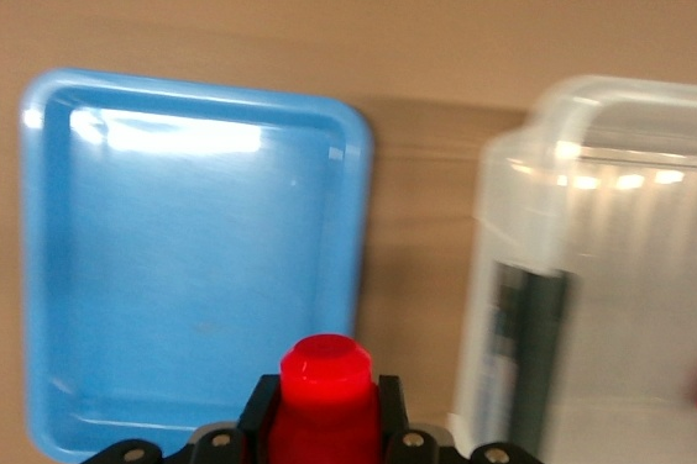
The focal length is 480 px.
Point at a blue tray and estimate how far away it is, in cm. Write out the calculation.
Pixel: (194, 214)
Opposite edges: (25, 266), (359, 260)
Span in pixels = √((359 − 25)² + (266 − 260)²) = 334 px
Real span ≈ 26.9 cm
Depth = focal length × real span / span in pixels = 480 × 26.9 / 334 = 38.7 cm
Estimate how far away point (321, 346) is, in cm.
14.5
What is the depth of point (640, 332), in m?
0.453
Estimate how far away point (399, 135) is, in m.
0.402
